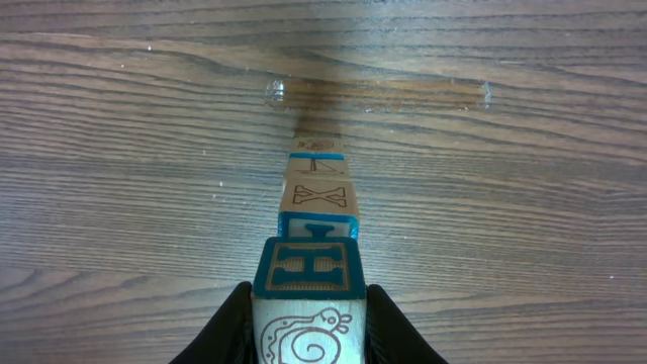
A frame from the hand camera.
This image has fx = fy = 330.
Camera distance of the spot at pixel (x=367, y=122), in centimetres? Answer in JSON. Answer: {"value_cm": 19.6}
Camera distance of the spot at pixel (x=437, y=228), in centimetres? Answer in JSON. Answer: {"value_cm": 22.4}
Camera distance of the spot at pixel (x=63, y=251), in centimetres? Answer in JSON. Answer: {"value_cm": 23.6}
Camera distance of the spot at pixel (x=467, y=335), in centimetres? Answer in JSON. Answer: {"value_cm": 26.3}
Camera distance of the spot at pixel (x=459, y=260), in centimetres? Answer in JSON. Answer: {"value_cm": 23.5}
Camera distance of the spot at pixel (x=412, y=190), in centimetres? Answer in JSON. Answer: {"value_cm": 21.3}
